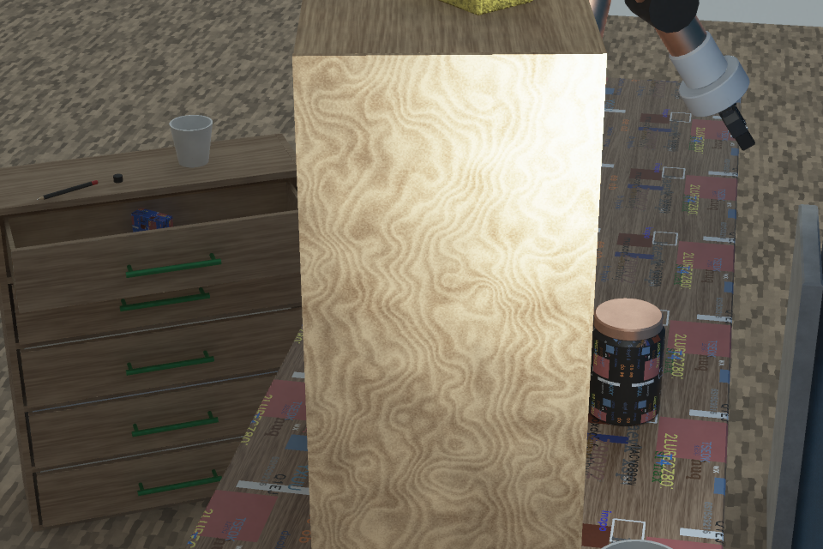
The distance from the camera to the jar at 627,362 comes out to 182 cm.
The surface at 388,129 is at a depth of 134 cm.
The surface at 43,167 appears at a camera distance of 303 cm.
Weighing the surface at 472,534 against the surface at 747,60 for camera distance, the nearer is the surface at 472,534.
